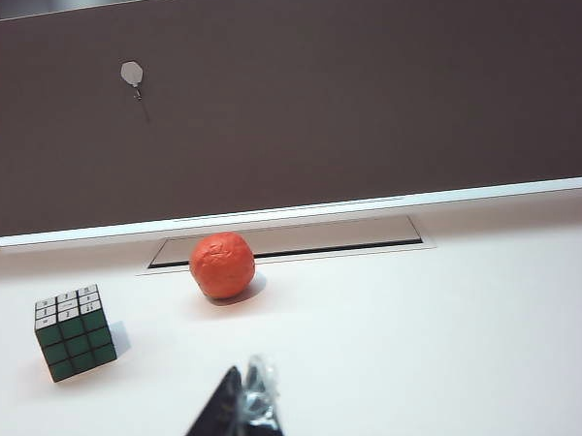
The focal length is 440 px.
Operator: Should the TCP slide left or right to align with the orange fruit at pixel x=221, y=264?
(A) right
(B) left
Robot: B
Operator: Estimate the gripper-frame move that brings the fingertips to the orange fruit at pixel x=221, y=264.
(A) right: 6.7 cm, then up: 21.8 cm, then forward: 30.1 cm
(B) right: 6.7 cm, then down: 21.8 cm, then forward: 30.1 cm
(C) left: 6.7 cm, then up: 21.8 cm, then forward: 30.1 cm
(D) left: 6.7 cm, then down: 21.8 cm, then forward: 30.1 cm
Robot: D
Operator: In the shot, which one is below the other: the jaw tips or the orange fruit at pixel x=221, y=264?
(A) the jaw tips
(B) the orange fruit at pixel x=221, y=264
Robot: A
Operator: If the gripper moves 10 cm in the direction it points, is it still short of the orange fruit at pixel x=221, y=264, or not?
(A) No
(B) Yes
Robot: B
